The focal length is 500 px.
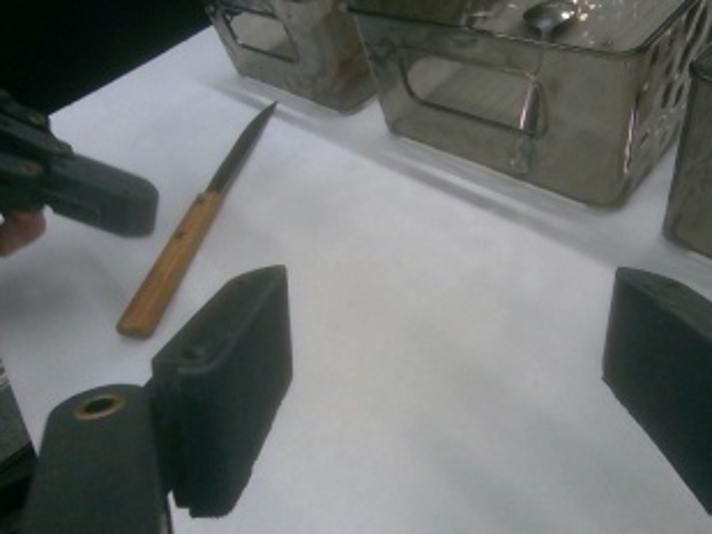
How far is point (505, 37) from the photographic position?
0.190 meters

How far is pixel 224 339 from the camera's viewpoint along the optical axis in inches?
2.87

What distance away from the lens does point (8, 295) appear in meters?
0.306

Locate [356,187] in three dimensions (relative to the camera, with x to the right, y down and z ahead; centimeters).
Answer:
(0.1, -4.4, 28.1)

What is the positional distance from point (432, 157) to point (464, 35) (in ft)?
0.268

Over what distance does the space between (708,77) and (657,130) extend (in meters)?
0.065

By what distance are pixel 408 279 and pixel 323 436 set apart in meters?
0.078

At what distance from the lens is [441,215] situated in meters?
0.248

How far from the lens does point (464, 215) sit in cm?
24.3

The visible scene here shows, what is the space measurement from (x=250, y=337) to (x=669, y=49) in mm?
189

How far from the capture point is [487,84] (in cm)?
21.7

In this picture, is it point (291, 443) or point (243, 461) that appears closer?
point (243, 461)

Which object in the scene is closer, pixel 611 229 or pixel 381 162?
pixel 611 229

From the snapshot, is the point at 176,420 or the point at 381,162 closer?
the point at 176,420

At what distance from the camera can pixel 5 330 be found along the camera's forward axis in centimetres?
28.6

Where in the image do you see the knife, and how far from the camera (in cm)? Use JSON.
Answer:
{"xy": [187, 235], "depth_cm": 28.0}

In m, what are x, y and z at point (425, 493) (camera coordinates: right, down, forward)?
(0.023, 0.076, 0.165)

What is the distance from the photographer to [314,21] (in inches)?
11.38
